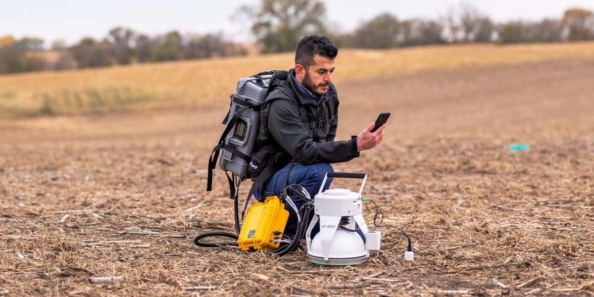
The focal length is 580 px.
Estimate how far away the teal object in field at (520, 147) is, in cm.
1077.3
